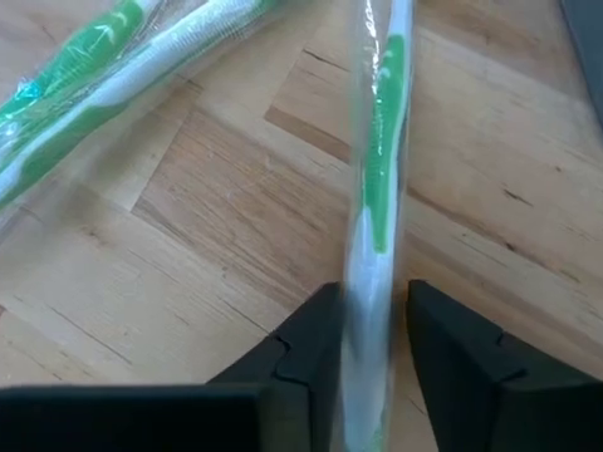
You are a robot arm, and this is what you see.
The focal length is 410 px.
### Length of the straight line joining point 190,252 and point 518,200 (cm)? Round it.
9

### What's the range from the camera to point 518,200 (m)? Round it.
0.10

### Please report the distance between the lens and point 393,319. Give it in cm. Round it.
10

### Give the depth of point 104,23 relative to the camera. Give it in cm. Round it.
11

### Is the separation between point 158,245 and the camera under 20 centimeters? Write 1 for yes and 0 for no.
1

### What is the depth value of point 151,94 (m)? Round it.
0.12

